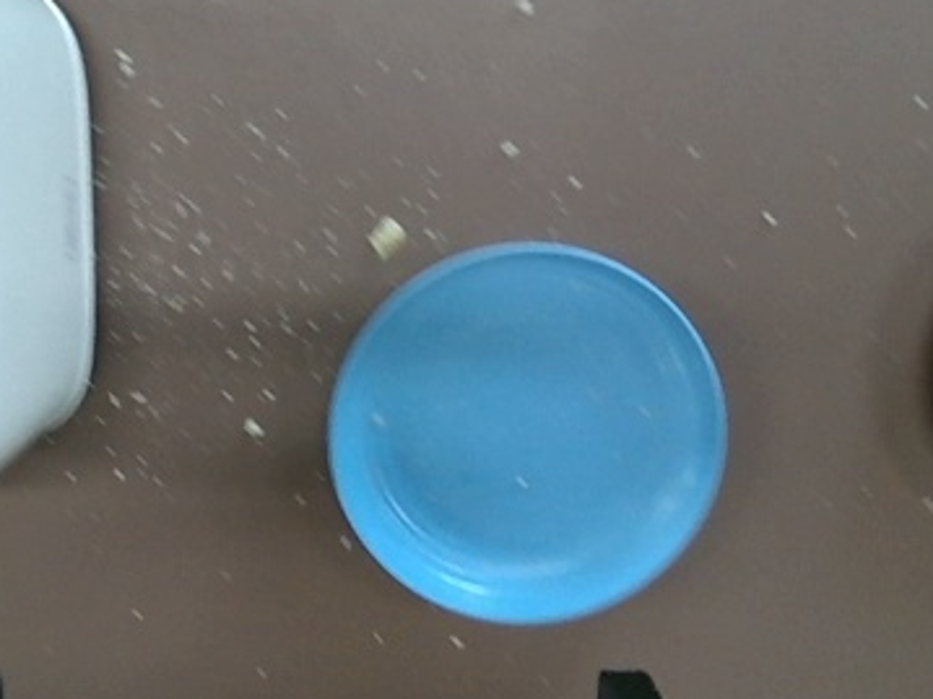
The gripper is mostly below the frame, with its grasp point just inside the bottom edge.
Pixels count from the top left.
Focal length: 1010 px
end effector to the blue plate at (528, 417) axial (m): 0.358
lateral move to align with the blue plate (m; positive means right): 0.093
